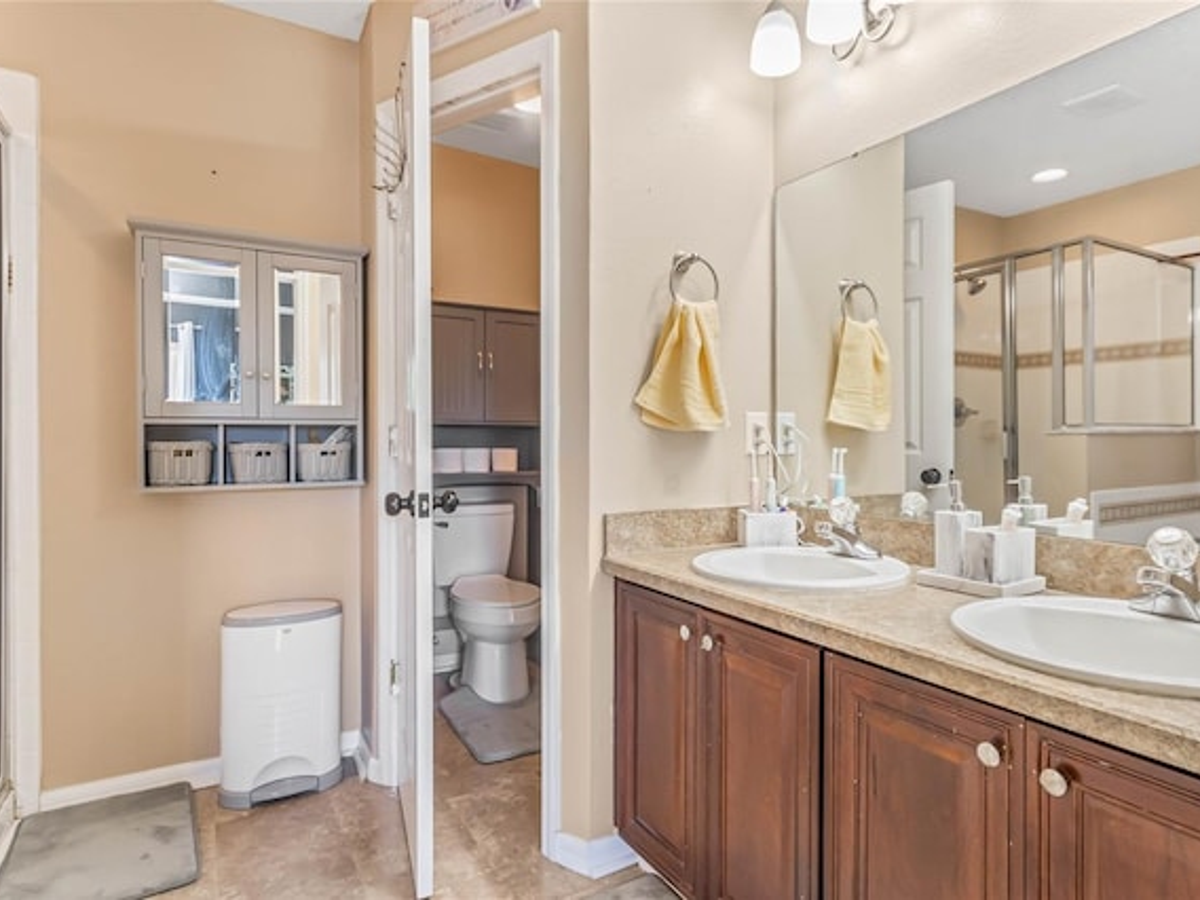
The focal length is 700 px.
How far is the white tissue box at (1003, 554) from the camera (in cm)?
137.8
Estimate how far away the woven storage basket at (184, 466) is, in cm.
218.2
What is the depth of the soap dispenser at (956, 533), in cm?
146.5
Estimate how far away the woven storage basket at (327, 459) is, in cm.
241.4
